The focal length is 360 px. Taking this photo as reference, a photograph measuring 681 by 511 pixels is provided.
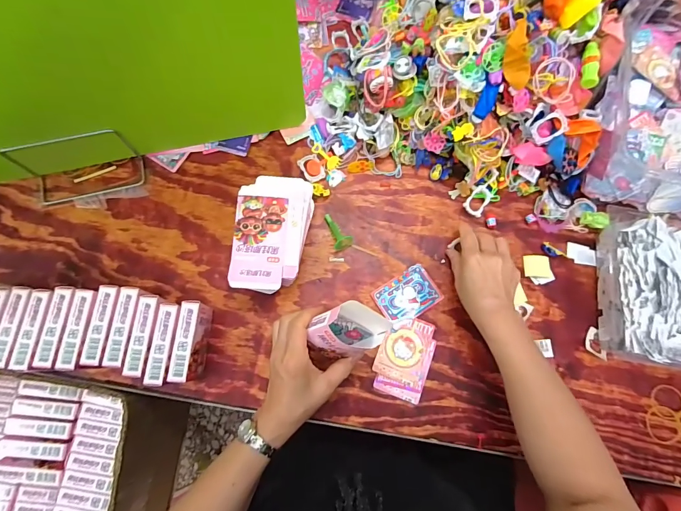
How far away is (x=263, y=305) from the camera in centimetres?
50.3

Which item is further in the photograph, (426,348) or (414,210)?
(414,210)

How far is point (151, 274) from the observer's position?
0.517 m

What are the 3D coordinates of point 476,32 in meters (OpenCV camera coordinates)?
(0.177, -0.290, 0.471)

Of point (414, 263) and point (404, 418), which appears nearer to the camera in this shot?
point (404, 418)

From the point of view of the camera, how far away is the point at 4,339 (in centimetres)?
42.1

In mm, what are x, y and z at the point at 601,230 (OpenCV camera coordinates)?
(389, -38, 537)

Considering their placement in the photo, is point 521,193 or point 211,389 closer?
point 211,389

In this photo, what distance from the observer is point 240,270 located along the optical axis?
45.6 centimetres

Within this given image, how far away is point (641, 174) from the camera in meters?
0.524

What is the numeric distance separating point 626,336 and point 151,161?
2.293ft

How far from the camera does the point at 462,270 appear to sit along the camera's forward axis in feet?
1.540

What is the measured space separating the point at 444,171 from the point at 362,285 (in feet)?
0.724

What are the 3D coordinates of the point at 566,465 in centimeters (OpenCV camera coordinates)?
(22.3, 20.7, 35.6)

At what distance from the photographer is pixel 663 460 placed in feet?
1.514

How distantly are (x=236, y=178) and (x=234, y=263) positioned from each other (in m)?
0.164

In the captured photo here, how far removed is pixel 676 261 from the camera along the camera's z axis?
1.527ft

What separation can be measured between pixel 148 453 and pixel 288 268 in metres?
0.319

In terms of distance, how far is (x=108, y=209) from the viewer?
0.532 m

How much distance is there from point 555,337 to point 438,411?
19.5 cm

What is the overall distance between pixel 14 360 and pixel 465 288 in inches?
21.29
